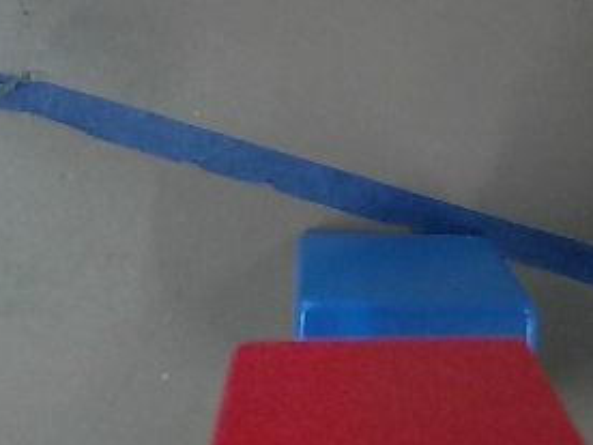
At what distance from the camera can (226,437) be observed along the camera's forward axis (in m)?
0.131

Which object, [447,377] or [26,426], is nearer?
[447,377]

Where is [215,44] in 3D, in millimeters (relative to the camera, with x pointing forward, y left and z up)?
(235, 19, 42)

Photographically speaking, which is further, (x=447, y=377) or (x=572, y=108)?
(x=572, y=108)

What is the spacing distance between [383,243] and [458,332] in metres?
0.041

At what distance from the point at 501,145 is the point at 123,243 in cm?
9.6

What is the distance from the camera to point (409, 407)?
13.8 cm

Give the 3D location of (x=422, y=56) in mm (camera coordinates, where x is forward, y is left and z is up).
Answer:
(236, -30, 39)

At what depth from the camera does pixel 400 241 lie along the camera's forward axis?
0.240 m

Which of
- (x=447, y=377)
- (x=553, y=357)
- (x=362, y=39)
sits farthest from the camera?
(x=553, y=357)

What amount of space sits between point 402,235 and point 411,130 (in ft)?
0.085

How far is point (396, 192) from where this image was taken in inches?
9.65

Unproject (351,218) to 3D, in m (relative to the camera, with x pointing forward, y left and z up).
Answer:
(0.247, -0.014, 0.001)

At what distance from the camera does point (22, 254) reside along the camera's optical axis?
0.249 m

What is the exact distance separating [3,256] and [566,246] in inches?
5.51

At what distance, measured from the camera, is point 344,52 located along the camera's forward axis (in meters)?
0.236

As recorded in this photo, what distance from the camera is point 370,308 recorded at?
0.659 ft

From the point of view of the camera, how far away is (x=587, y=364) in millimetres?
258

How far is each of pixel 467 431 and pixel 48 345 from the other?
15.1 centimetres

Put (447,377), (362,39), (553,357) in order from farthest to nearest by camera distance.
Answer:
(553,357) → (362,39) → (447,377)

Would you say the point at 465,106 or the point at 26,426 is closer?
the point at 465,106

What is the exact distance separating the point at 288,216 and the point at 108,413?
71mm

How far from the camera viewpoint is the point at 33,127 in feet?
0.789
